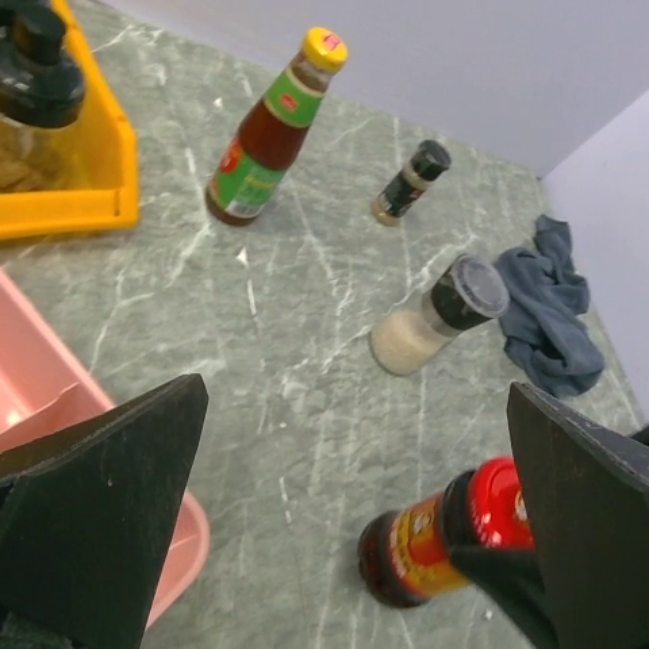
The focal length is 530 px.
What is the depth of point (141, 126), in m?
0.487
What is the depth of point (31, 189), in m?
0.380
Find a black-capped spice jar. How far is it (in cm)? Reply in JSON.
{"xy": [430, 161], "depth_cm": 55.4}
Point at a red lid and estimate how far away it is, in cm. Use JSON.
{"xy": [500, 519], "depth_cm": 28.3}
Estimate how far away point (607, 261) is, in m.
0.876
